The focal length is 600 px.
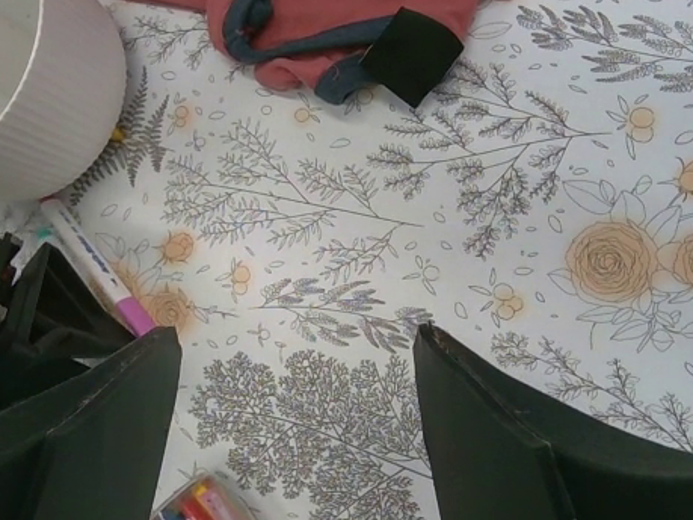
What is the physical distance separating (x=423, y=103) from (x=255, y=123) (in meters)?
0.097

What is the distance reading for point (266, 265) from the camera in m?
0.333

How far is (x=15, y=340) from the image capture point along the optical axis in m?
0.220

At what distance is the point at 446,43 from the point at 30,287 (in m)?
0.227

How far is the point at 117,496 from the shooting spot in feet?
0.319

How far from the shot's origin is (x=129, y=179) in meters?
0.361

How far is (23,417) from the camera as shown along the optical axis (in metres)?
0.085

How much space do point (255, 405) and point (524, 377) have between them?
14.1cm

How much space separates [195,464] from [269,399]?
58mm

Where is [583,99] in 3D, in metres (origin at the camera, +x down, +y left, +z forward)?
(-0.080, -0.118, 0.304)

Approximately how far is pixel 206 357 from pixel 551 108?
0.228 metres

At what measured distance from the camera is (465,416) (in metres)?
0.105

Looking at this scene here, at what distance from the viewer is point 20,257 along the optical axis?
1.219 ft

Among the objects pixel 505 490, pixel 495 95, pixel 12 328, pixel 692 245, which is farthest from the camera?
pixel 495 95

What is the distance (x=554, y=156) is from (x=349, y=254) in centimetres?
11.5

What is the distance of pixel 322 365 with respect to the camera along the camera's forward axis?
0.319 metres

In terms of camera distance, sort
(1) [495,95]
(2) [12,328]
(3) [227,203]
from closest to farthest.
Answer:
(2) [12,328]
(1) [495,95]
(3) [227,203]

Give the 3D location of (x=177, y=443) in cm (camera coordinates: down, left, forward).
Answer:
(10.5, 9.7, 33.2)

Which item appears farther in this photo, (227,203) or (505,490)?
(227,203)

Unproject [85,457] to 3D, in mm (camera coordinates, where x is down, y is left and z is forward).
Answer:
(29, 38, 83)

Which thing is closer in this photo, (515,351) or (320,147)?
(515,351)

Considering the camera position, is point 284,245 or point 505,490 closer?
point 505,490

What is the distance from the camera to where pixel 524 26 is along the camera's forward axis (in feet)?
1.036
